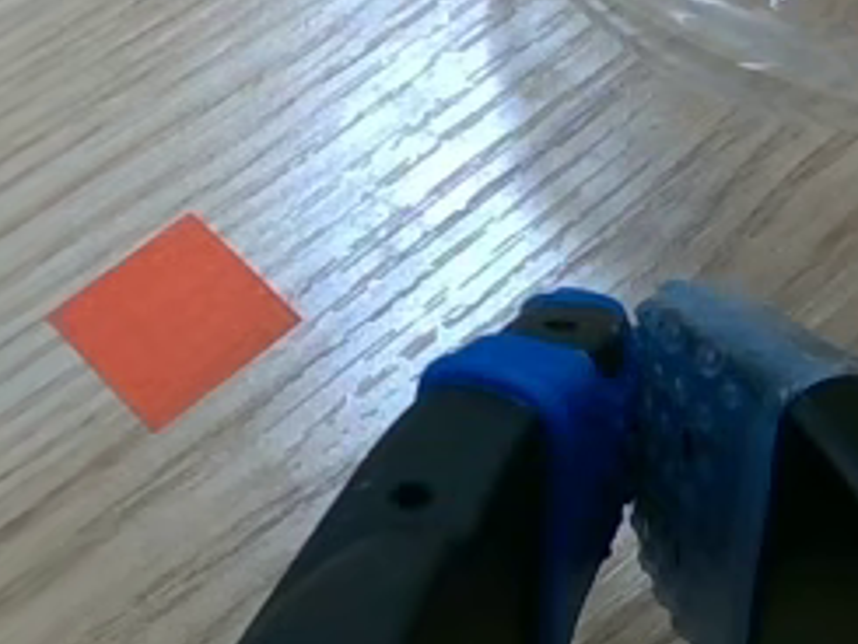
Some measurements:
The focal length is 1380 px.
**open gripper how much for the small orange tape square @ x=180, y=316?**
Somewhere near 20 mm.

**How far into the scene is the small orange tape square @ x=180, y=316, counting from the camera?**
Looks like 151 mm.

